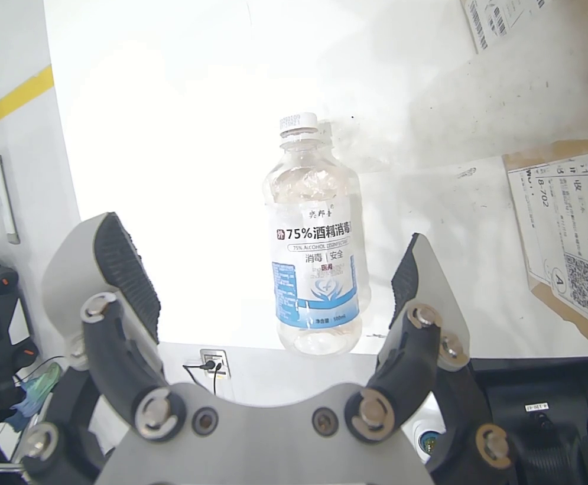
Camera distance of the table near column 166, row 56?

~25.9cm

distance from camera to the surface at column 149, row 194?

~29.9cm

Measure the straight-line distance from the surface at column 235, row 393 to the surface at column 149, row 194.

~102.5cm

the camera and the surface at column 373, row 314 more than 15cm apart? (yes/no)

yes

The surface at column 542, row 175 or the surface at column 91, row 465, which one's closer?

the surface at column 91, row 465

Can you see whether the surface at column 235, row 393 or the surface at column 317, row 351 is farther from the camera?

the surface at column 235, row 393

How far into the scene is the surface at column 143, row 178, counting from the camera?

~29.6cm

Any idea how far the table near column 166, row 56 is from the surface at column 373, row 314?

~32.0cm

